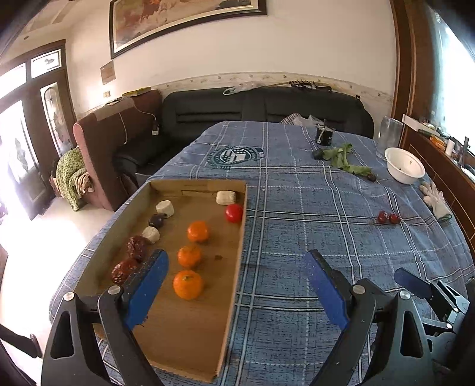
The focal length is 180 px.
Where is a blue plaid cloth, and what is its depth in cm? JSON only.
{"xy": [304, 204], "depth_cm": 33.0}
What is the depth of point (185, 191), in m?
0.351
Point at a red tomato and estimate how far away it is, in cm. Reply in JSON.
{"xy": [234, 209], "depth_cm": 28.7}
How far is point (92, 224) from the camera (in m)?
1.357
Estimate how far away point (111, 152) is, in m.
1.214
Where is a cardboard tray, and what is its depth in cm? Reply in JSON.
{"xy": [182, 337], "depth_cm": 15.4}
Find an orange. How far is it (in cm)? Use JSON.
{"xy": [188, 284], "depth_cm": 18.3}
